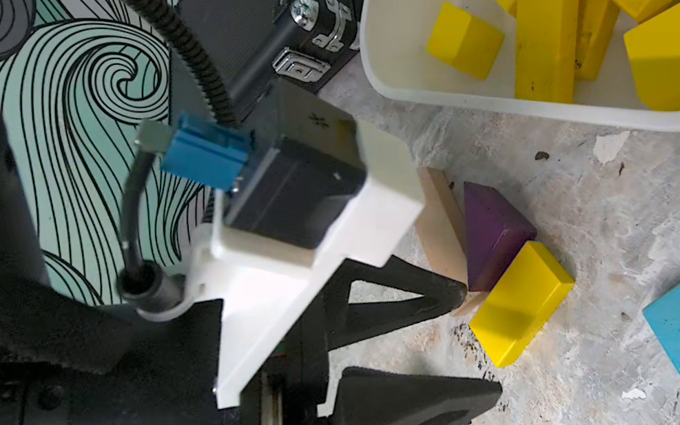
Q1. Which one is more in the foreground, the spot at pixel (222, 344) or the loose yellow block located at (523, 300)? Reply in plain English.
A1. It's the spot at pixel (222, 344).

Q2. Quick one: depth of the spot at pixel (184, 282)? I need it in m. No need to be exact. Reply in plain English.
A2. It's roughly 0.18 m from the lens.

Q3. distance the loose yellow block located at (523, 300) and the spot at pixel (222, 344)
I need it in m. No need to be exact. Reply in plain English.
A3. About 0.14 m, straight-line.

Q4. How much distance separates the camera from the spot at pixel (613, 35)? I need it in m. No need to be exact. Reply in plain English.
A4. It's 0.21 m away.

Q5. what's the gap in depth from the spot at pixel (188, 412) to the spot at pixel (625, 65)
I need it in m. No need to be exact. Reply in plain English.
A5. 0.03 m more distance.

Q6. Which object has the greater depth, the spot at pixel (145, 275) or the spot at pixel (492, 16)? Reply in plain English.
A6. The spot at pixel (492, 16) is more distant.

